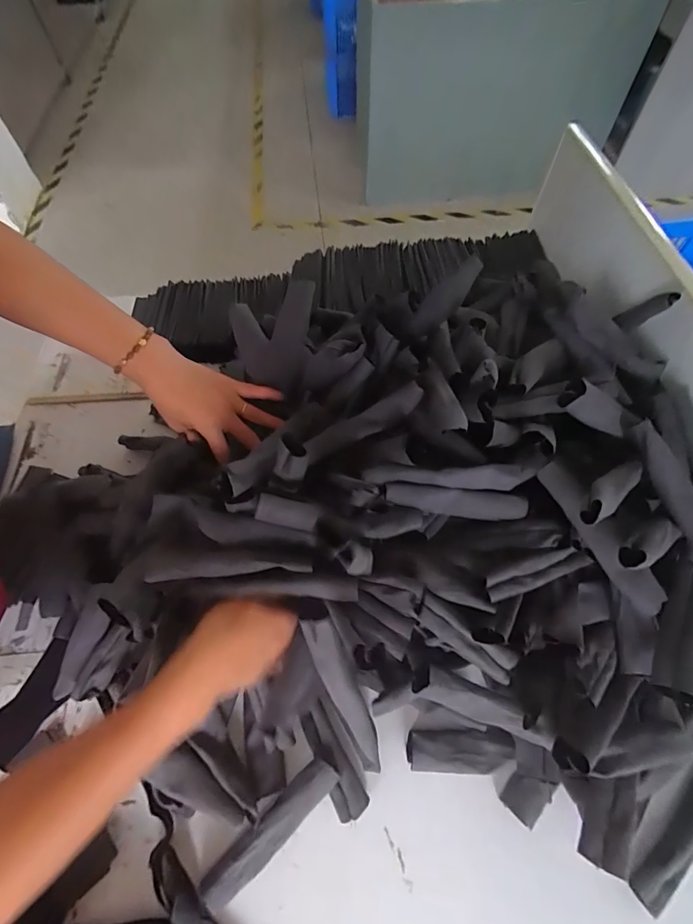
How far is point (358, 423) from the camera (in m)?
0.406
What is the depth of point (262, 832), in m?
0.391
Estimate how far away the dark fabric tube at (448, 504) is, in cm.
40.9
